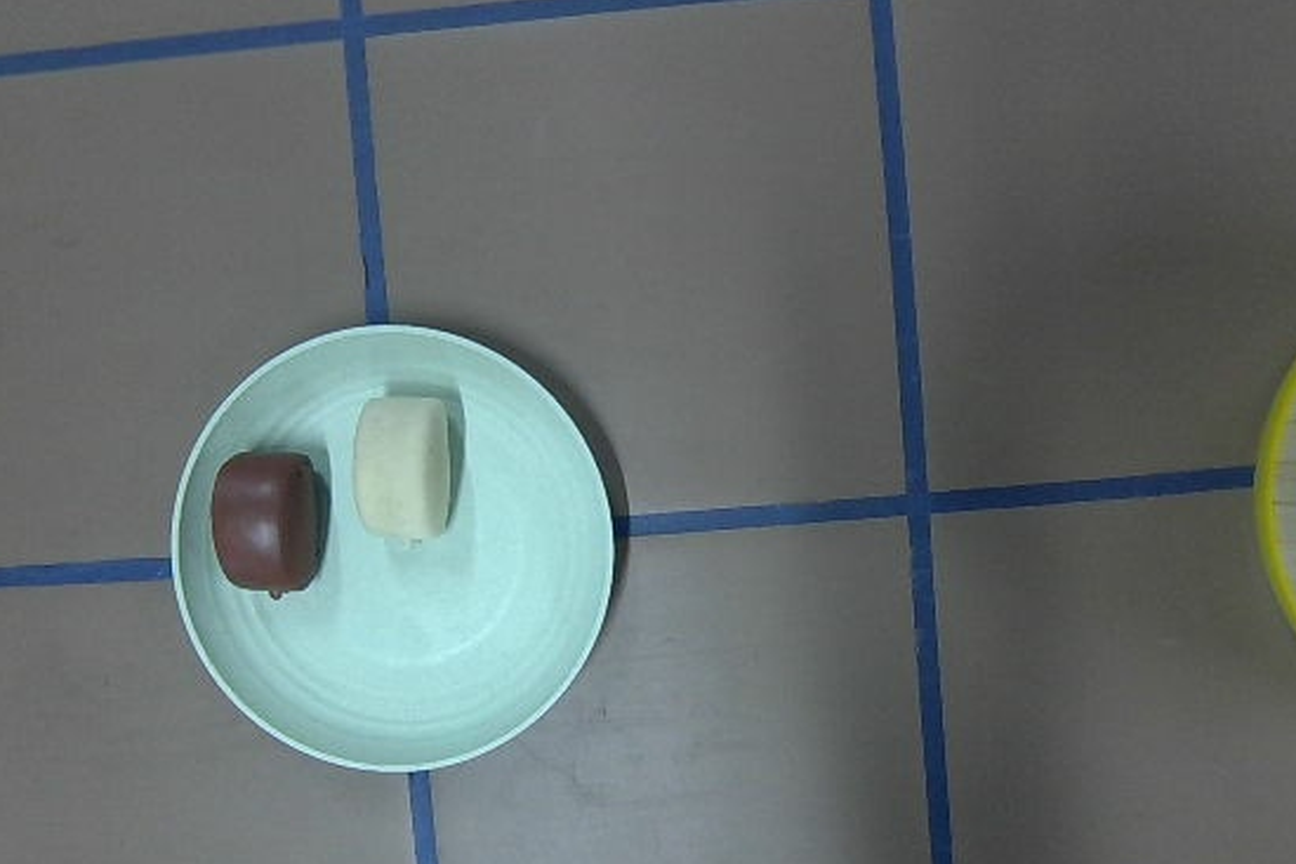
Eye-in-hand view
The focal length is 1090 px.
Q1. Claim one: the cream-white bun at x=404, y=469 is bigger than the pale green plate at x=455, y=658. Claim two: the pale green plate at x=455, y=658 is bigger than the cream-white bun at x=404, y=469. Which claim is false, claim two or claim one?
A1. claim one

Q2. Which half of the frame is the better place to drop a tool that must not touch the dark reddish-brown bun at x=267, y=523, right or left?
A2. right

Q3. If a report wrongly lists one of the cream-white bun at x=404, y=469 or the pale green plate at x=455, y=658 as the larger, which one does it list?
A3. the cream-white bun

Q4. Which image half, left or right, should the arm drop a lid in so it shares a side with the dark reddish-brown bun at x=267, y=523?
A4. left

